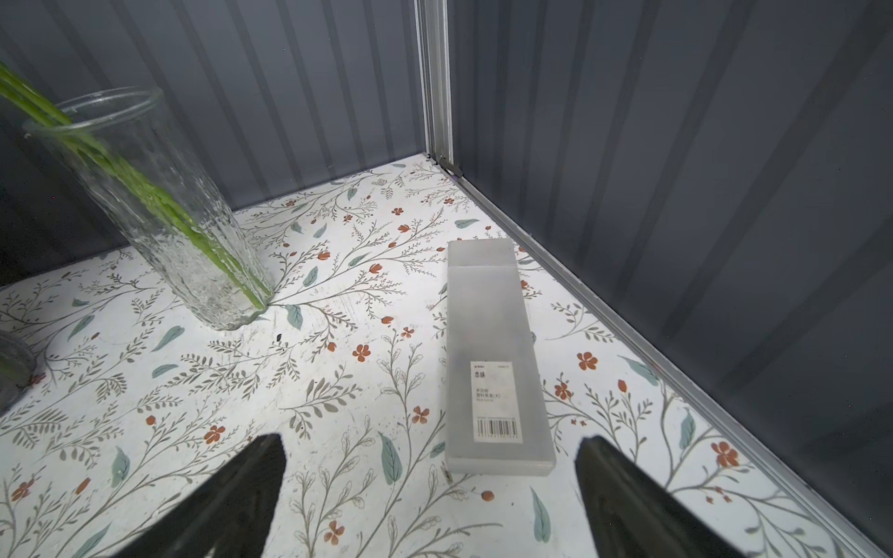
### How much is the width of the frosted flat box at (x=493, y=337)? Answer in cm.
6.9 centimetres

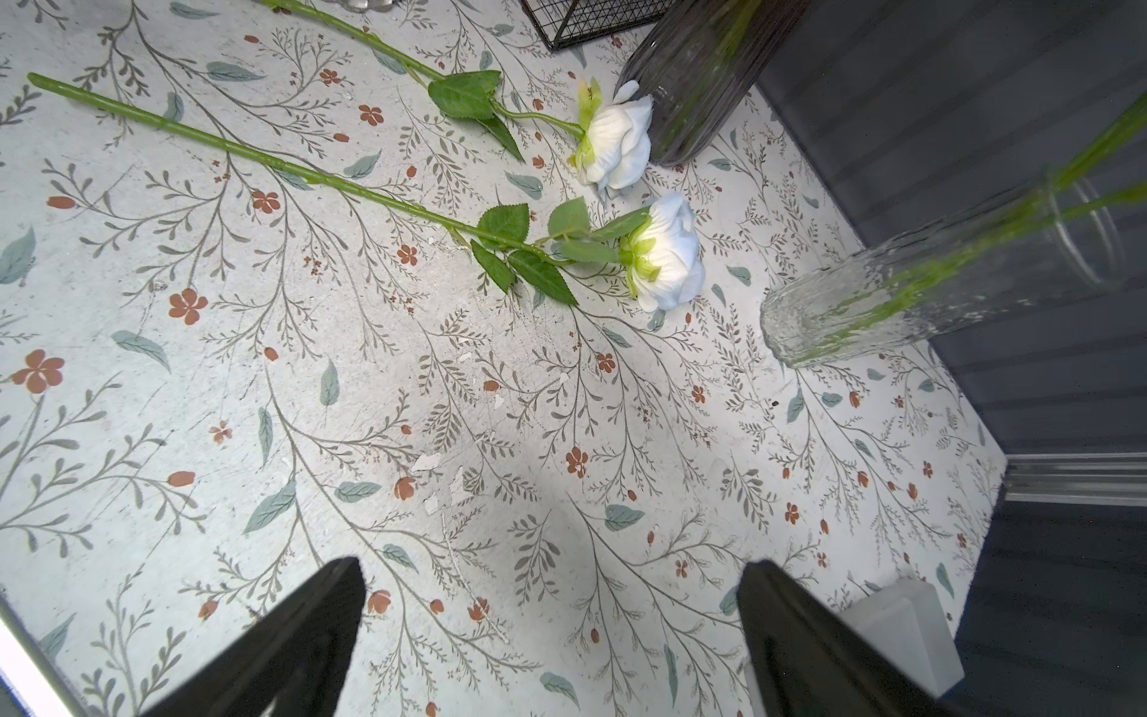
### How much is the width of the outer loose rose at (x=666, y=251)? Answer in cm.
5.1 centimetres

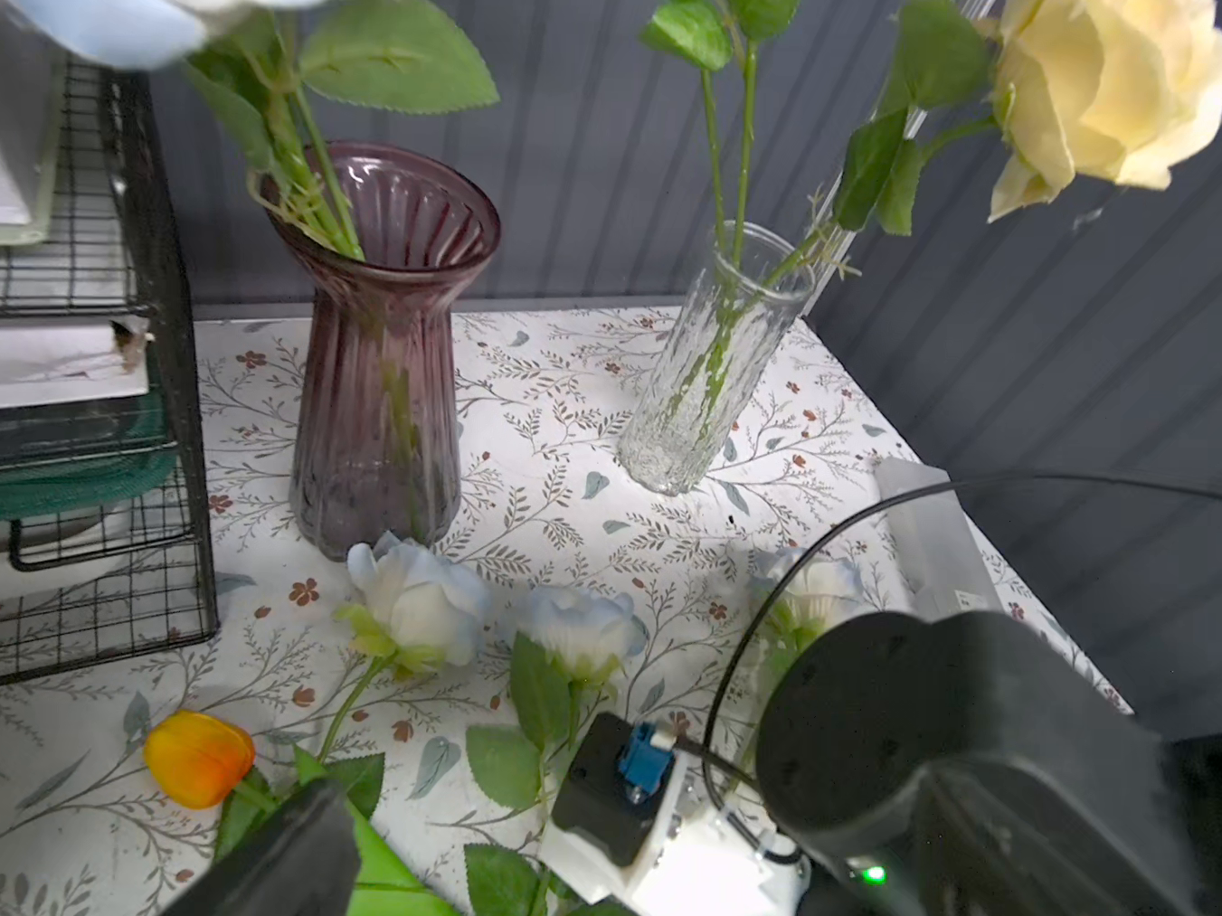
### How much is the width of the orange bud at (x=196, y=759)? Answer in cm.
4.3 centimetres

